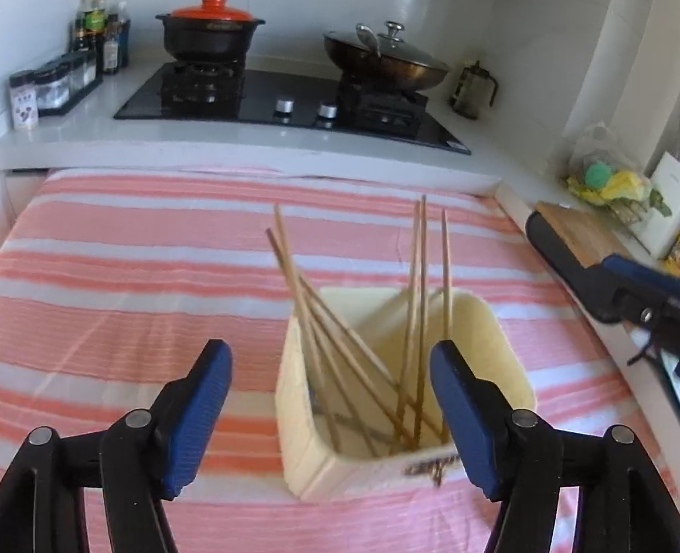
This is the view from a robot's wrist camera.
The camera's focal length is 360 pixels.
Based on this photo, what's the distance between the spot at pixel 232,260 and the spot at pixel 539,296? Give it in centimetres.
45.6 cm
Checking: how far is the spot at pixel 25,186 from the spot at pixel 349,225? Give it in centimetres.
60.2 cm
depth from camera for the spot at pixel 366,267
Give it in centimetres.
46.7 cm
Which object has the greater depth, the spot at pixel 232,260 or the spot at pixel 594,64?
the spot at pixel 594,64
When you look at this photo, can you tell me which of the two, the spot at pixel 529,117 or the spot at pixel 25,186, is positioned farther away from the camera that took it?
the spot at pixel 529,117
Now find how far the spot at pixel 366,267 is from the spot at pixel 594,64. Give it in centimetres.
78.3 cm
